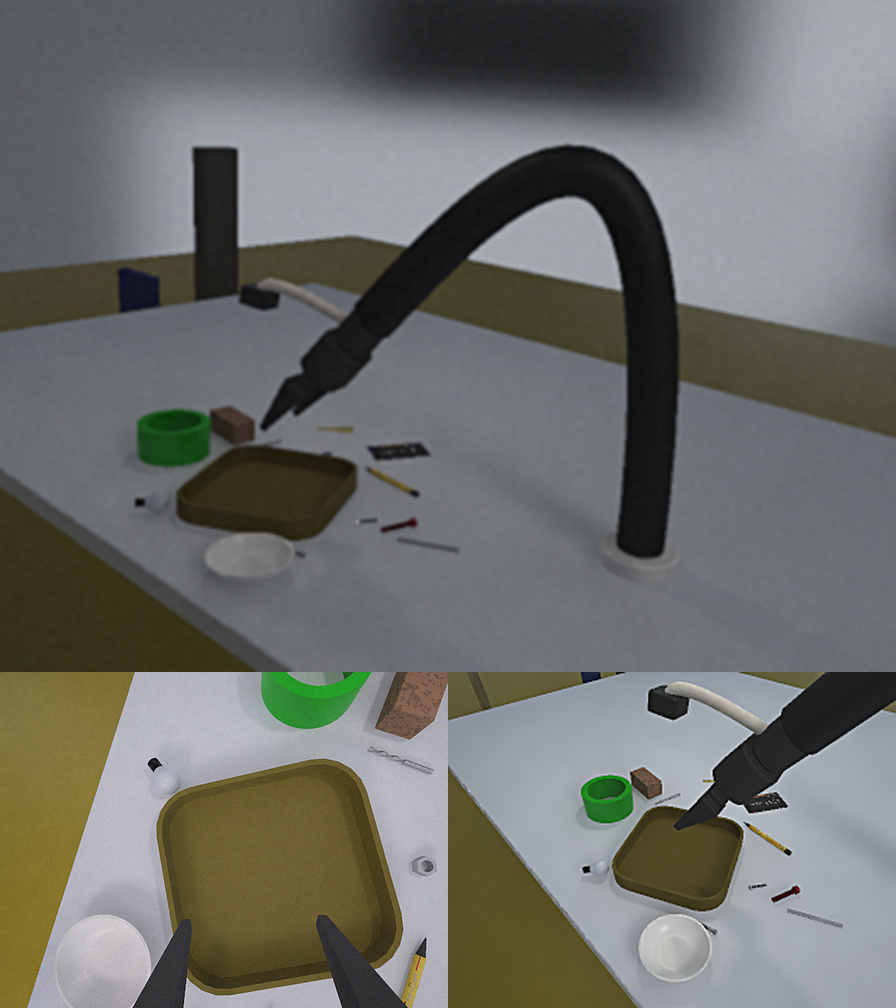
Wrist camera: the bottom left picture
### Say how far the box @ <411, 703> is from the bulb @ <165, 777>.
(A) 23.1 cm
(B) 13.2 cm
(A)

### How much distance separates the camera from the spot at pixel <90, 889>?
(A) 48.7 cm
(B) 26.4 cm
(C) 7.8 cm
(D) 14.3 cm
(B)

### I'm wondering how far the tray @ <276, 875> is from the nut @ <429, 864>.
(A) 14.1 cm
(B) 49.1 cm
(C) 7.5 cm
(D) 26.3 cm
(A)

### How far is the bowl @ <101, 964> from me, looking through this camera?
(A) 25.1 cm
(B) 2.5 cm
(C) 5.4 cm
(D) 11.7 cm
(A)

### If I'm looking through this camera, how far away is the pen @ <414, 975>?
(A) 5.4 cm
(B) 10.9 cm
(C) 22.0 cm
(C)

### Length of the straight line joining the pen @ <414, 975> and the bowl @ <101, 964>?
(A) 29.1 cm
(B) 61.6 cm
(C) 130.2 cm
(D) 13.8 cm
(A)

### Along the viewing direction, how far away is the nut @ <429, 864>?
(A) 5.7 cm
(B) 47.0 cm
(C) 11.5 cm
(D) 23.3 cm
(D)

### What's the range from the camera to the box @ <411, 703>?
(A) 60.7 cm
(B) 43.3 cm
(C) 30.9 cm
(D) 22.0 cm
(D)

